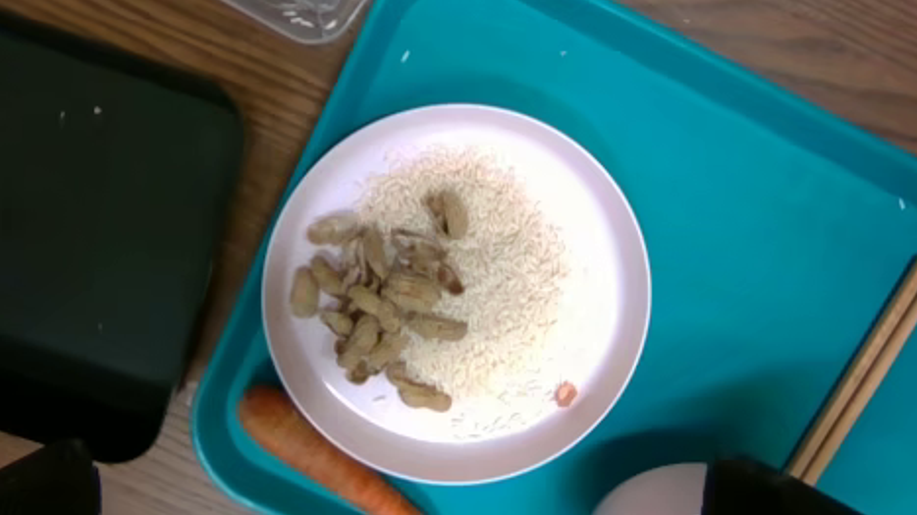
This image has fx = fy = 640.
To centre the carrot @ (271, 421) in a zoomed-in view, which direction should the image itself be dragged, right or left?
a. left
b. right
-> b. right
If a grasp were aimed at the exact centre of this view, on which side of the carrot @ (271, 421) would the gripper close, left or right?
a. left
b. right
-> b. right
